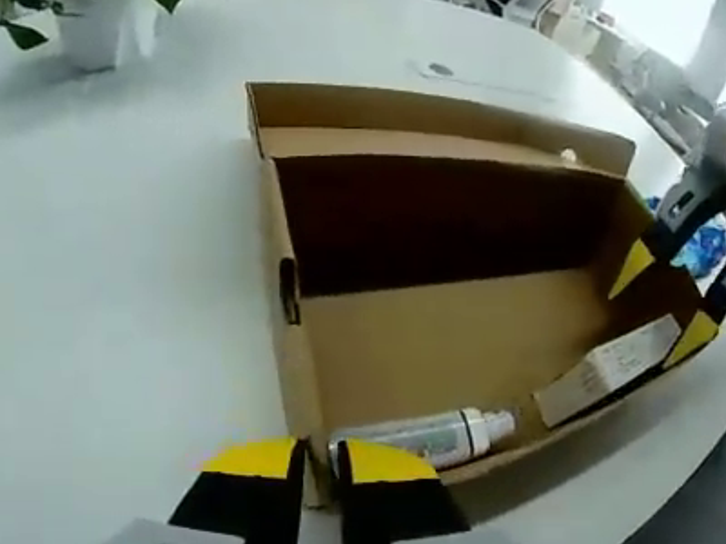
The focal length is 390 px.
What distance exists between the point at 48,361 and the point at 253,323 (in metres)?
0.137

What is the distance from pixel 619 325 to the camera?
0.920 feet

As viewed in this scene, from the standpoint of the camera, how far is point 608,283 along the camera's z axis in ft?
0.962

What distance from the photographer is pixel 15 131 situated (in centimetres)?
27.5

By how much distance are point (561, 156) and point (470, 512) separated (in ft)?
1.061

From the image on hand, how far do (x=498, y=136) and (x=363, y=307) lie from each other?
0.876ft

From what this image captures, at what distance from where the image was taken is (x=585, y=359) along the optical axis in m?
0.187

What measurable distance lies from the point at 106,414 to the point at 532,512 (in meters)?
0.257

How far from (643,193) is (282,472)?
61.8 centimetres

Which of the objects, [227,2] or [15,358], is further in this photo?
[227,2]

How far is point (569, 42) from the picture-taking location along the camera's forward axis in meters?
3.086

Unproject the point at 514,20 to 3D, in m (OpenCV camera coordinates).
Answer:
(1.226, -1.904, 2.315)

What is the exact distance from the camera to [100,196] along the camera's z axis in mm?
250

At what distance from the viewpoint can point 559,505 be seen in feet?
0.620

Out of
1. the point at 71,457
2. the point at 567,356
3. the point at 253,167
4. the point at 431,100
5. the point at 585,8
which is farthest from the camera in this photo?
the point at 585,8

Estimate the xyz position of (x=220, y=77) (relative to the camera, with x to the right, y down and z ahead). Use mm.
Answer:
(-164, -232, 388)

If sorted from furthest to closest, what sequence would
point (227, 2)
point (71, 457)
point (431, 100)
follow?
point (227, 2) → point (431, 100) → point (71, 457)

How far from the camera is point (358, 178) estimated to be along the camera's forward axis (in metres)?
0.200

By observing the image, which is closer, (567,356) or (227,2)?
(567,356)

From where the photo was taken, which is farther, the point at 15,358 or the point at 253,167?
the point at 253,167

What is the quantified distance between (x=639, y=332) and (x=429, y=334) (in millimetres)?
146

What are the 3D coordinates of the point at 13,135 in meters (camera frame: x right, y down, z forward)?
(-0.386, -0.154, 0.271)

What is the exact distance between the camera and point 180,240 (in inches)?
9.60
